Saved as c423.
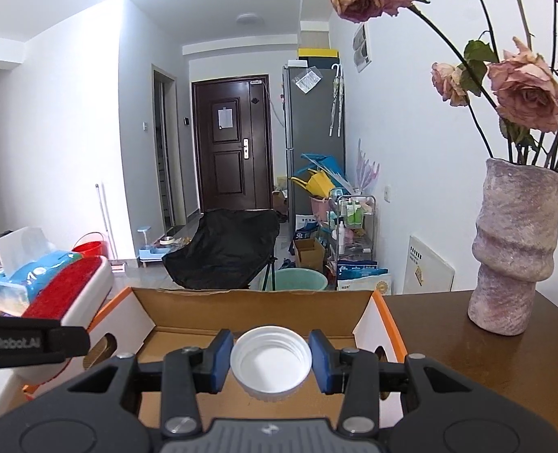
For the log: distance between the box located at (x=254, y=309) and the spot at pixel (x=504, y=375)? 0.335 m.
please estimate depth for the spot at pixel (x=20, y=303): 0.285 m.
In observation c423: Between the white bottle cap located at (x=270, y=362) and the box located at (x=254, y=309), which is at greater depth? The box.
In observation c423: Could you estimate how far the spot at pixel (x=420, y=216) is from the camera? 1.250 m.
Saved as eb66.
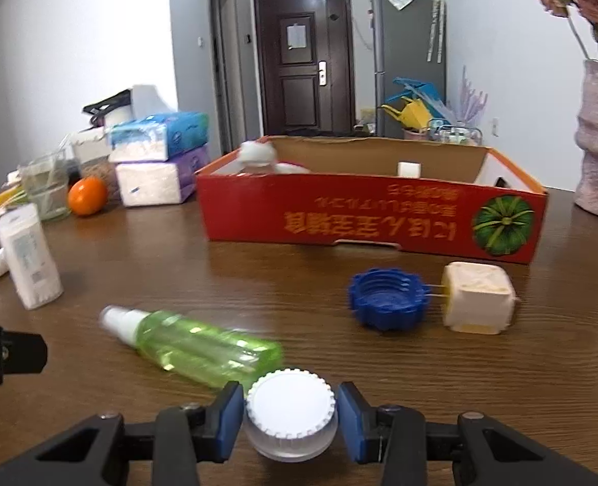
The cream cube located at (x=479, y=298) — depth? 0.221 m.
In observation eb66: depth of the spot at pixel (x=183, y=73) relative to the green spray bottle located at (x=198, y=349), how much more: 2.506 m.
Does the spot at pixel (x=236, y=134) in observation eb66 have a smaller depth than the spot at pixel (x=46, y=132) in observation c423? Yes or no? No.
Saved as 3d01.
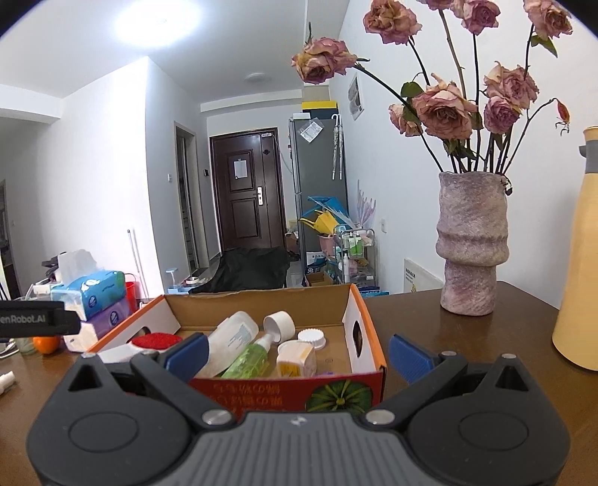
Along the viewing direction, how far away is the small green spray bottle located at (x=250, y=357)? 0.324 m.
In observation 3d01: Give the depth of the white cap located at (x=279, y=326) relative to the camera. 0.385 m.
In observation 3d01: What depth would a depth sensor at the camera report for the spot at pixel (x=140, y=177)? 2.333 m.
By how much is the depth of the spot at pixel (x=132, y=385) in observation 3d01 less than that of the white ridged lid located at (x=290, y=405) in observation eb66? 0.052 m.
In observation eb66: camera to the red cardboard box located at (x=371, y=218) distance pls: 0.336 m.
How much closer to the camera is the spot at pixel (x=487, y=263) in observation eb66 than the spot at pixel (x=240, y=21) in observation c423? 2.921 m.
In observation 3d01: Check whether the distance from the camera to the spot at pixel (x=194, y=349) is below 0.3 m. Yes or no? Yes.
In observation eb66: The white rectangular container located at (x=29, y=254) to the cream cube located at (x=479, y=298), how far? 0.355 m.
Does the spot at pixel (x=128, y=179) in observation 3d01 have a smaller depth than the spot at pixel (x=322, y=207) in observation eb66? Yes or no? No.
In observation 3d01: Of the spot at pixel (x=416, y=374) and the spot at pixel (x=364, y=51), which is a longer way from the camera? The spot at pixel (x=364, y=51).
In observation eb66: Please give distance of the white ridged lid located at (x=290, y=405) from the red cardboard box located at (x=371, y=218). 0.235 m.
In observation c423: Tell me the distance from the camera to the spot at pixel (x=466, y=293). 0.465 m.
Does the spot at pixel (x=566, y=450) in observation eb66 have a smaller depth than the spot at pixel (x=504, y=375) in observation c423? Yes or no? Yes.
